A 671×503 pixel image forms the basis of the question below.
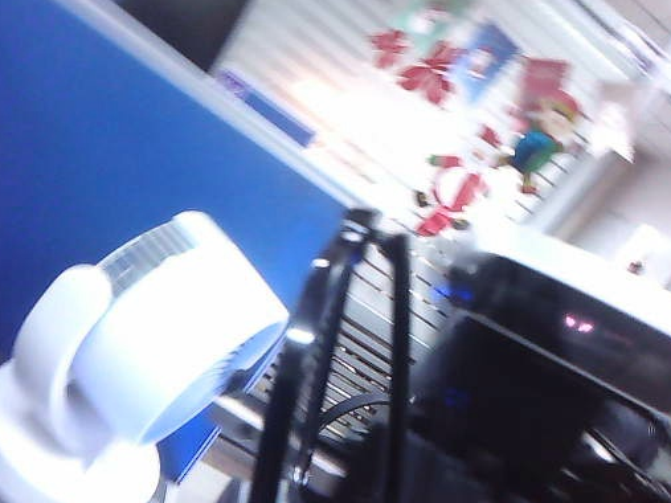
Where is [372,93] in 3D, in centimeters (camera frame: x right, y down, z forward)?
(10.6, -45.5, 172.9)

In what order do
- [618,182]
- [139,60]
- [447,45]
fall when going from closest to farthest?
[139,60], [447,45], [618,182]

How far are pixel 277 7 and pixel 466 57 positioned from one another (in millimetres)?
551

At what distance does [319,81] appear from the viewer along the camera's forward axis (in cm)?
172.1

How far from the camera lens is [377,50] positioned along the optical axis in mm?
1707

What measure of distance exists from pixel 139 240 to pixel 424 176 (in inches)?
52.46

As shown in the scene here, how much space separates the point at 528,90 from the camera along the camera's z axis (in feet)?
5.70

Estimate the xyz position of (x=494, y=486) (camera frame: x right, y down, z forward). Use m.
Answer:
(0.049, 0.073, 0.190)

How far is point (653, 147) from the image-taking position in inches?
83.70

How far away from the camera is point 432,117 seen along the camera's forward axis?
1744 mm

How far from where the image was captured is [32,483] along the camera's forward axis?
1.730ft

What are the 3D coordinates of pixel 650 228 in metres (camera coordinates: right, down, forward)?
(1.121, -0.083, 2.183)

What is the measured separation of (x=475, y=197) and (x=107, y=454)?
1407 mm

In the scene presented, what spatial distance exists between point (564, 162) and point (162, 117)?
1.43 m

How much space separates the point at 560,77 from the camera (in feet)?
5.69

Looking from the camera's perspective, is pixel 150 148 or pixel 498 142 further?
pixel 498 142

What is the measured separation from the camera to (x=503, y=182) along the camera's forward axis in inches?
70.35

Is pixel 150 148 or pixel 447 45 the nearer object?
pixel 150 148

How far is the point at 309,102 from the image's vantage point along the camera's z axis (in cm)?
173.2

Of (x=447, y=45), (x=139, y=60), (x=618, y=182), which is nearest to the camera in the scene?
(x=139, y=60)

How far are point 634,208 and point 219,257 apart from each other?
2.00 metres

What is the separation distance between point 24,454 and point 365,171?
4.446ft
